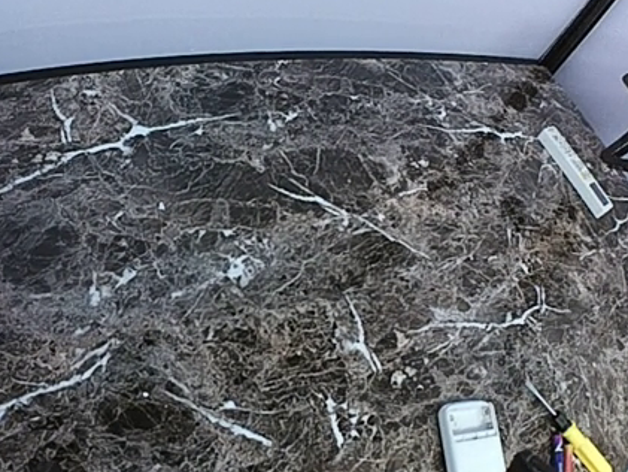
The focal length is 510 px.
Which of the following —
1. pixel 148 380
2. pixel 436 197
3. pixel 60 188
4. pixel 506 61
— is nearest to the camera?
pixel 148 380

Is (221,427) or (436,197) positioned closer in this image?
(221,427)

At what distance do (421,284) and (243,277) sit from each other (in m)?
0.17

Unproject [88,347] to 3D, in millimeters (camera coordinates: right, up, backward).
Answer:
(-159, -80, -334)

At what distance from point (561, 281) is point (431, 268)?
0.19 m

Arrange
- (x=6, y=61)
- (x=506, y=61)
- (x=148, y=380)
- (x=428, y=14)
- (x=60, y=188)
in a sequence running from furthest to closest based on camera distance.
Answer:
1. (x=506, y=61)
2. (x=428, y=14)
3. (x=6, y=61)
4. (x=60, y=188)
5. (x=148, y=380)

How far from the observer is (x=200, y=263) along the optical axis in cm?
40.2

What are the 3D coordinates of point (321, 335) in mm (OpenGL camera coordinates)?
(6, -80, -408)

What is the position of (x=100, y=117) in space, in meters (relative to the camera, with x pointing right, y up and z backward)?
(-0.197, 0.110, -0.438)

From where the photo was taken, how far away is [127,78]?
0.47 metres

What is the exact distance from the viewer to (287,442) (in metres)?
0.35

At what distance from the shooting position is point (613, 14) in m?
0.78

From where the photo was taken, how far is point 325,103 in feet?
1.83

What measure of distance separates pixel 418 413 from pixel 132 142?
34.3 centimetres

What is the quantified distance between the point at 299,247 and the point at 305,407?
0.14 metres

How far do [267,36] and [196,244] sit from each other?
11.44 inches

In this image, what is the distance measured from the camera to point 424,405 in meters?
0.41

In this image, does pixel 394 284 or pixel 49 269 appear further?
pixel 394 284

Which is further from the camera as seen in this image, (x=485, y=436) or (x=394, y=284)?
(x=394, y=284)

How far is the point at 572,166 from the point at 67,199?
0.65 metres

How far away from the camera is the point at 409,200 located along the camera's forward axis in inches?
20.68

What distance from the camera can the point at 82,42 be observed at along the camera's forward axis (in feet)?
1.50

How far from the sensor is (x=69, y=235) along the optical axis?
37.1cm
